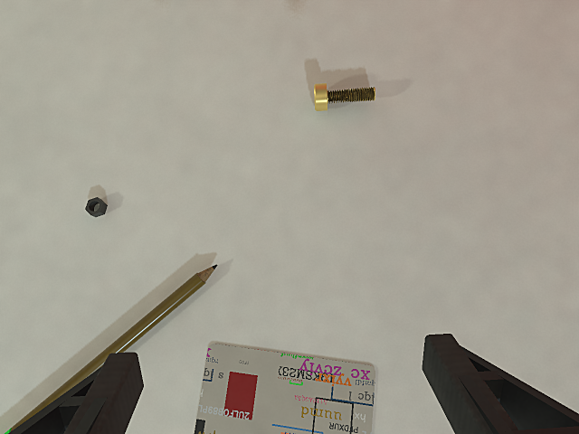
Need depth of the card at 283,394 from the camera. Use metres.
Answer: 0.196 metres
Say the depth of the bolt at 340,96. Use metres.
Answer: 0.222 metres
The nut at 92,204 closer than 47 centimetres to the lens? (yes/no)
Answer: yes
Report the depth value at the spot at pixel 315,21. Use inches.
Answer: 9.7 inches
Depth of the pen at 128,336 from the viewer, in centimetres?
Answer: 20.4 centimetres
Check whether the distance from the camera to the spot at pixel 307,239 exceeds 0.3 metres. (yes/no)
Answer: no
